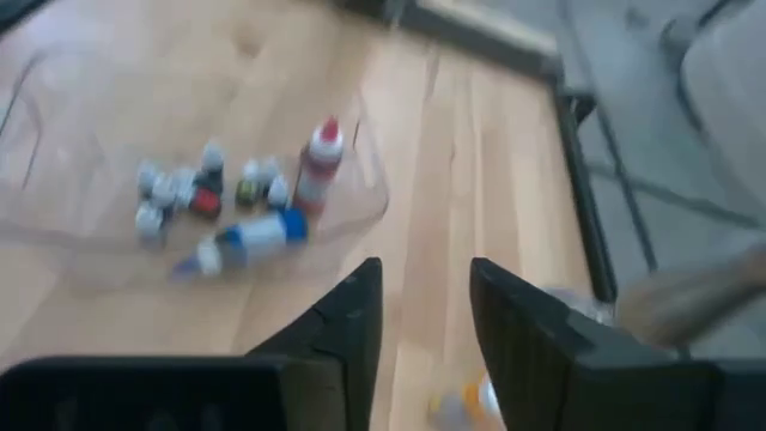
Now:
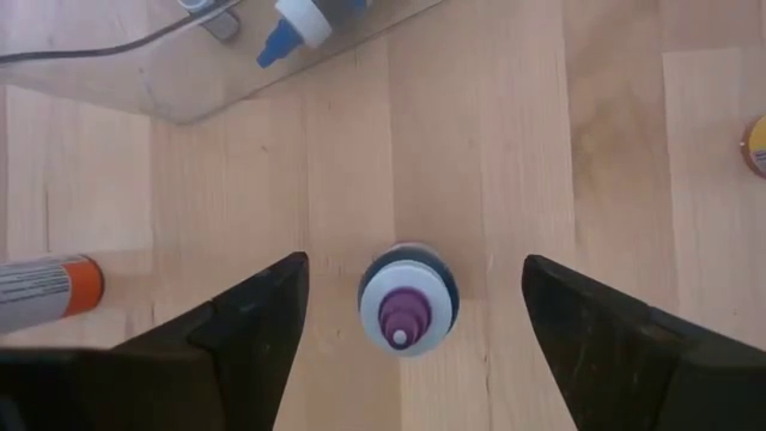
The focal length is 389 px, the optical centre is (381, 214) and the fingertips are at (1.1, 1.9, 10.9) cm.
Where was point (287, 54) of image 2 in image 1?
[189, 275]
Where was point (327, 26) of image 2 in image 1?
[219, 270]
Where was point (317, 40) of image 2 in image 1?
[211, 275]
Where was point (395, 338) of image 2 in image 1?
out of view
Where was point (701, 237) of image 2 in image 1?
out of view
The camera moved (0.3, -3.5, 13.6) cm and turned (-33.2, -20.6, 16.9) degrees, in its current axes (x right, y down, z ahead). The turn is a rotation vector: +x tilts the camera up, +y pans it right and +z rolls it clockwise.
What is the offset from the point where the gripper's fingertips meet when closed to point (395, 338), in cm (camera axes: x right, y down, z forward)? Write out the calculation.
Same point in image 1: out of view, so can't triangulate
Estimated depth ≈ 10.1 cm
Right of the camera = (x - centre x) * depth / focal length = (395 - 381) * 10.1 / 389 = 0.4 cm
Down from the camera = (y - centre y) * depth / focal length = (338 - 214) * 10.1 / 389 = 3.2 cm
Offset = (right, down, depth) - fingertips = (0.4, 3.2, 10.1) - (1.1, 1.9, 10.9) = (-0.7, 1.3, -0.8) cm
If I closed now, would that point be between the fingertips? yes
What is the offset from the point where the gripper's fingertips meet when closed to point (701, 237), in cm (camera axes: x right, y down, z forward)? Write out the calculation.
Same point in image 1: out of view, so can't triangulate
Estimated depth ≈ 19.1 cm
Right of the camera ≈ 15.9 cm
Down from the camera ≈ 1.2 cm
Offset = (right, down, depth) - fingertips = (15.9, 1.2, 19.1) - (1.1, 1.9, 10.9) = (14.8, -0.7, 8.2) cm
If I closed now, would that point be between the fingertips? no
